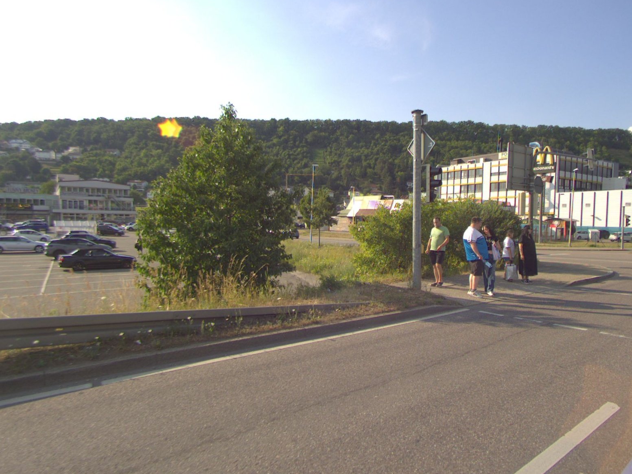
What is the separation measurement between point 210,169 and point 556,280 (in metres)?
10.1

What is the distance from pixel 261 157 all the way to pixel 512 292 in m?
6.90

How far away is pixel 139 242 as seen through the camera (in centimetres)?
929

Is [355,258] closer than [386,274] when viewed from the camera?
No

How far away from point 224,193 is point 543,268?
444 inches

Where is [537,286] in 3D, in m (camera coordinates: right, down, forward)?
(5.99, 1.30, 10.61)

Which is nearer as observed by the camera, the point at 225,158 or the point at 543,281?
the point at 225,158

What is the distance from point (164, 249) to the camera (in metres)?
10.9

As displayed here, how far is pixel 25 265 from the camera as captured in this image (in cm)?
2804

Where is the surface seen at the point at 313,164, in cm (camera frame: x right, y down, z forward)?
(-15, -697, 4017)

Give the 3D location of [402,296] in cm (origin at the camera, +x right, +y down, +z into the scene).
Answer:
(172, 113, 795)

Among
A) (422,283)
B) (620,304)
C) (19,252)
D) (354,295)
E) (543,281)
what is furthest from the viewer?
(19,252)

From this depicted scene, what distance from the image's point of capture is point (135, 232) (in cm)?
994

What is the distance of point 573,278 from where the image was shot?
1165cm

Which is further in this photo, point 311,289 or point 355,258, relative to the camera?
point 355,258

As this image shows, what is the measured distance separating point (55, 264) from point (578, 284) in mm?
30744

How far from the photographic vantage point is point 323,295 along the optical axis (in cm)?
794

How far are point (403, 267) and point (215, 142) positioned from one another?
6315mm

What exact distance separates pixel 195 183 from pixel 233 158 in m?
1.06

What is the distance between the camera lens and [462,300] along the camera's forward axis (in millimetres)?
8227

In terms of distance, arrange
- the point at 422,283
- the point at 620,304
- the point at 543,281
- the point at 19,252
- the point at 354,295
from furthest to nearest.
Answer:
the point at 19,252 > the point at 543,281 > the point at 422,283 > the point at 620,304 > the point at 354,295

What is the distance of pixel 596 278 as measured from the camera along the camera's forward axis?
12469mm

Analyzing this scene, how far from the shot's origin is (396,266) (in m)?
12.3
